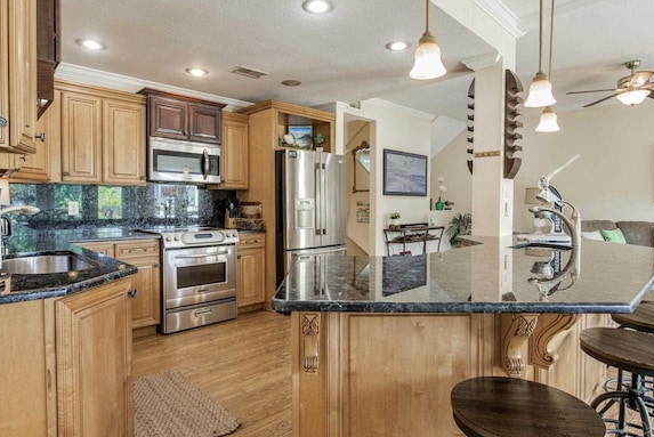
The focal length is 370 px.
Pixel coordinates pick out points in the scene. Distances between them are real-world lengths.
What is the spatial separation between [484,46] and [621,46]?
154 centimetres

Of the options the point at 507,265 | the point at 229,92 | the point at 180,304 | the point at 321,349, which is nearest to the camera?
the point at 321,349

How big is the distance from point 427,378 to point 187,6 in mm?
2461

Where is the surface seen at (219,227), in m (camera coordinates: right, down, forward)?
(-1.28, 0.11, 4.43)

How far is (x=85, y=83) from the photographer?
10.8 ft

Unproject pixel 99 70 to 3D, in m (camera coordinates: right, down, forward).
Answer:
(-2.12, -1.39, 3.43)

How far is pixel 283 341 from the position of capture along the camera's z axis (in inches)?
127

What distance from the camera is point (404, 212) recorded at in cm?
583

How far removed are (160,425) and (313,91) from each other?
342cm

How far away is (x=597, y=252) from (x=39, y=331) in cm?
255

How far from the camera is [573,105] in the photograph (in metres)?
5.56

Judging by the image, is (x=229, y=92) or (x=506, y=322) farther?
(x=229, y=92)

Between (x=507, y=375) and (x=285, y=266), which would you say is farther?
(x=285, y=266)

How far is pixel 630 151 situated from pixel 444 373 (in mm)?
5885

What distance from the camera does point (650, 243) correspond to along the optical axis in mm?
4848

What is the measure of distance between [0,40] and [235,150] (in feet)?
9.93

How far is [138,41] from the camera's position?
2823 mm

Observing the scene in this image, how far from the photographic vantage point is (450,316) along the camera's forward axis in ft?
4.05

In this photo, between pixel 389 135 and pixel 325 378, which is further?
pixel 389 135

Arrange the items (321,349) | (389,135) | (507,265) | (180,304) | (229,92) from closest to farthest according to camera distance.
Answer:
(321,349), (507,265), (180,304), (229,92), (389,135)

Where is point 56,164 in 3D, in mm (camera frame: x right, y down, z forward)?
(-2306, -458, 3130)

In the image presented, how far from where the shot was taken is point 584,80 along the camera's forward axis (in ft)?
14.5

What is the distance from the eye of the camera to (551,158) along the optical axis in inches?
240
